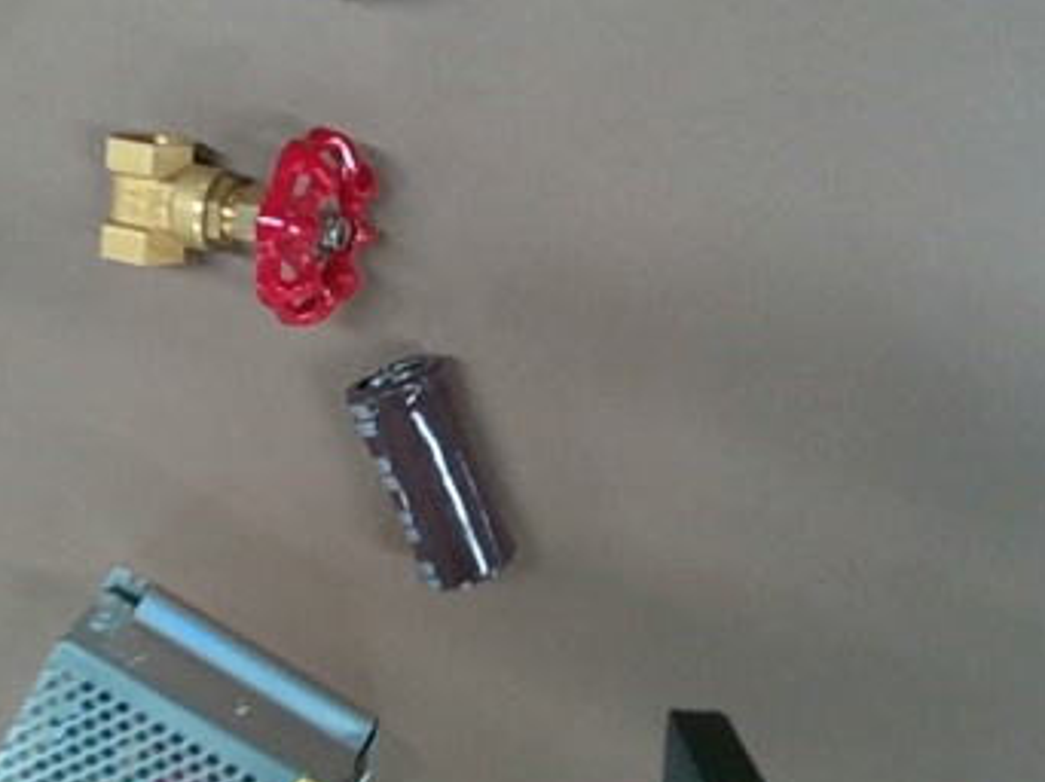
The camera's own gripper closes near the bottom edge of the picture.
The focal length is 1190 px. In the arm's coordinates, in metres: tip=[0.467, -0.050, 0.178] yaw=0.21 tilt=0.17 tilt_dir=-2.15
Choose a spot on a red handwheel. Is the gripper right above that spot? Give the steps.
Red handwheel: pixel (313, 224)
Where the gripper would land: (422, 431)
Error right in the image ≈ -0.025 m
Error up in the image ≈ 0.060 m
Image right, in the arm's axes = (cos(yaw), sin(yaw)) = (cos(0.21), sin(0.21)) = (0.978, 0.208)
Image up, in the arm's axes = (-sin(yaw), cos(yaw)) = (-0.208, 0.978)
Move = error right × image right + error up × image up = -0.025 × (0.978, 0.208) + 0.060 × (-0.208, 0.978) = (-0.037, 0.053) m
Target = tip + move = (0.467, -0.050) + (-0.037, 0.053) = (0.430, 0.003) m
Distance to move = √((-0.037)² + 0.053²) = 0.065 m
Lined up (within 0.02 m)? 0.065 ≥ 0.02, so no
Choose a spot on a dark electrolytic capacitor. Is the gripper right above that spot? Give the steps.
Dark electrolytic capacitor: pixel (401, 404)
Where the gripper would land: (422, 431)
Error right in the image ≈ -0.006 m
Error up in the image ≈ 0.007 m
Image right, in the arm's axes = (cos(yaw), sin(yaw)) = (cos(0.21), sin(0.21)) = (0.978, 0.208)
Image up, in the arm's axes = (-sin(yaw), cos(yaw)) = (-0.208, 0.978)
Move = error right × image right + error up × image up = -0.006 × (0.978, 0.208) + 0.007 × (-0.208, 0.978) = (-0.007, 0.006) m
Target = tip + move = (0.467, -0.050) + (-0.007, 0.006) = (0.460, -0.044) m
Distance to move = √((-0.007)² + 0.006²) = 0.009 m
Lined up (within 0.02 m)? 0.009 < 0.02, so yes
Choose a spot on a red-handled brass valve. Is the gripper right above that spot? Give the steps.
Red-handled brass valve: pixel (178, 206)
Where the gripper would land: (422, 431)
Error right in the image ≈ -0.064 m
Error up in the image ≈ 0.063 m
Image right, in the arm's axes = (cos(yaw), sin(yaw)) = (cos(0.21), sin(0.21)) = (0.978, 0.208)
Image up, in the arm's axes = (-sin(yaw), cos(yaw)) = (-0.208, 0.978)
Move = error right × image right + error up × image up = -0.064 × (0.978, 0.208) + 0.063 × (-0.208, 0.978) = (-0.076, 0.048) m
Target = tip + move = (0.467, -0.050) + (-0.076, 0.048) = (0.391, -0.002) m
Distance to move = √((-0.076)² + 0.048²) = 0.090 m
Lined up (within 0.02 m)? 0.090 ≥ 0.02, so no
